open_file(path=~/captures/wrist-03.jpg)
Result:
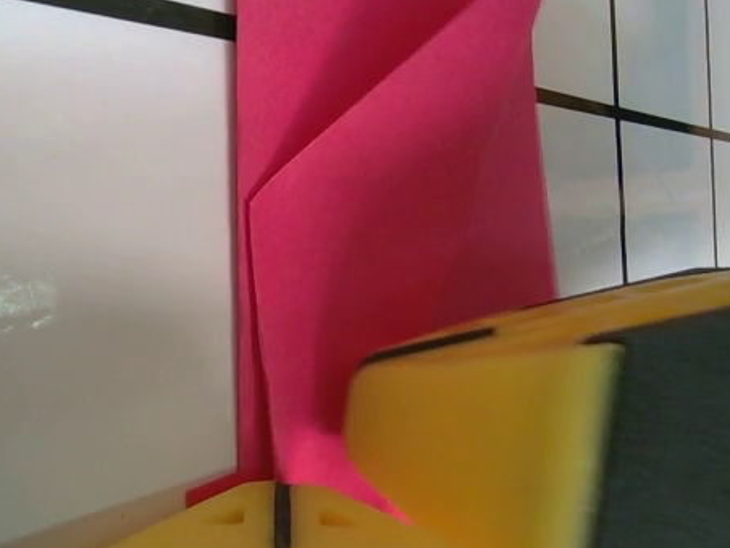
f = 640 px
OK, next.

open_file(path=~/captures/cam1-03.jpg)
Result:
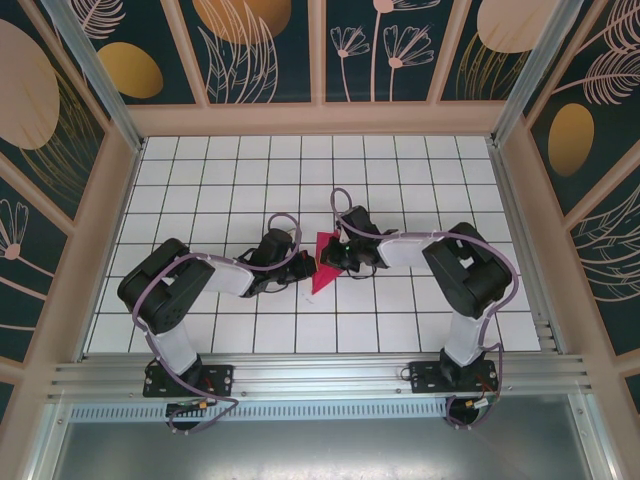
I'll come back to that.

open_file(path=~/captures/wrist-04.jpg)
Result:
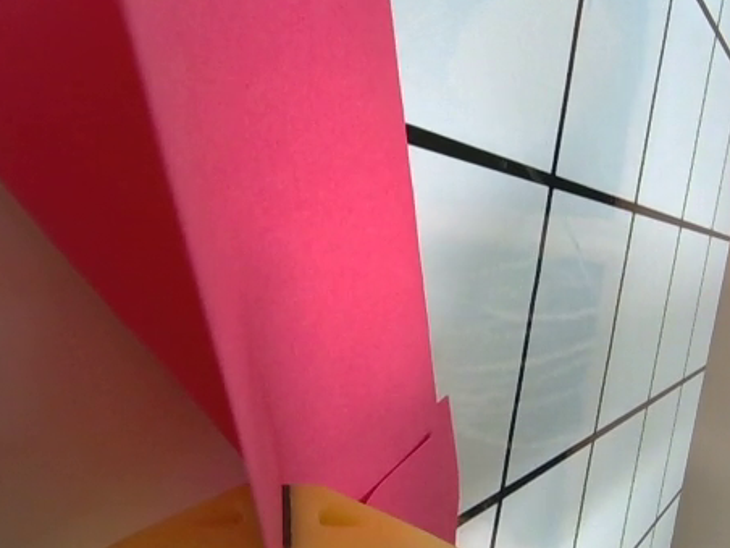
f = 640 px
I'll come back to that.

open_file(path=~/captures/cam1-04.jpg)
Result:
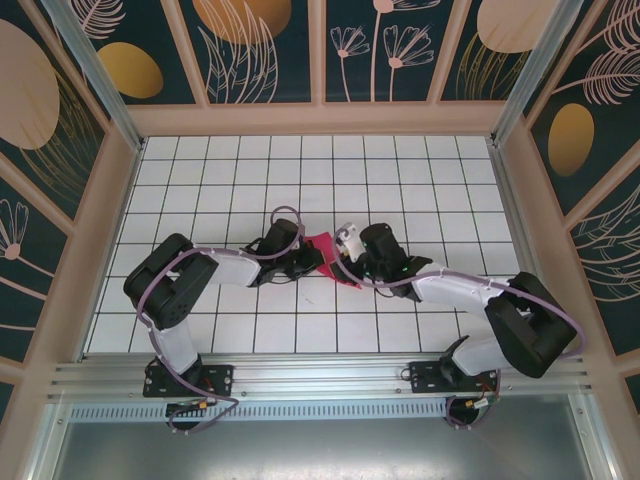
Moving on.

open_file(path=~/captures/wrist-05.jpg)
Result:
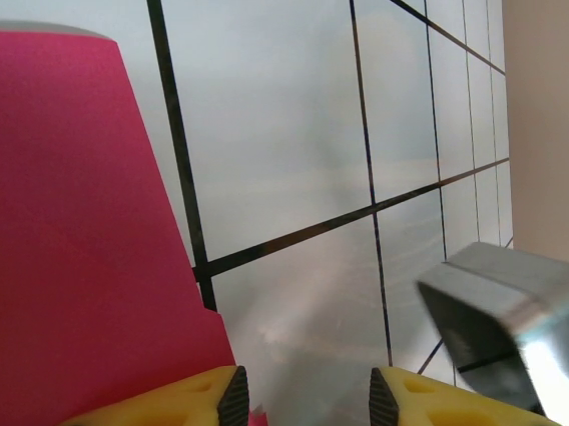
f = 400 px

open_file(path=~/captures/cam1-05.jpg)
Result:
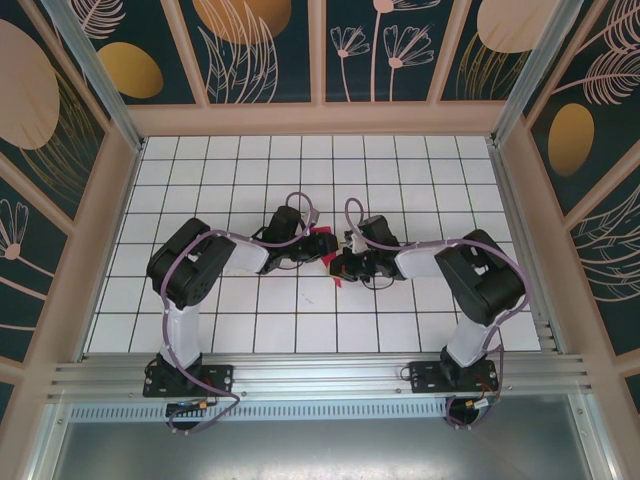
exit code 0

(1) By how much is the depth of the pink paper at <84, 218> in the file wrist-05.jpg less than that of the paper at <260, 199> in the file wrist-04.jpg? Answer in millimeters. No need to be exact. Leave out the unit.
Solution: 26
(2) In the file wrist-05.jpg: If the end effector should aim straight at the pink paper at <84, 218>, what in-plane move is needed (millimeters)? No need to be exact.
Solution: 43 to the left, 43 up
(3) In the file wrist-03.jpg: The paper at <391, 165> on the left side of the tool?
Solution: no
